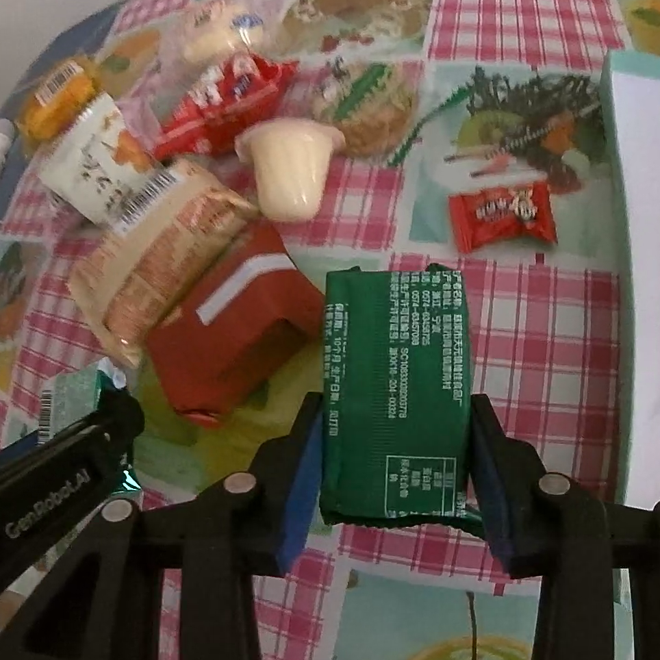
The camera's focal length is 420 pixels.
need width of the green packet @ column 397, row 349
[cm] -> 3.7cm
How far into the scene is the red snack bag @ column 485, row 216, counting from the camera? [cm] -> 16.1cm
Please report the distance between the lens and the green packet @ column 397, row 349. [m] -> 0.107m
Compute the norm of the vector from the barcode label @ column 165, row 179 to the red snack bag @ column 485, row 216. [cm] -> 14.2cm
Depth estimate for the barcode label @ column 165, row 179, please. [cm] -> 16.9cm
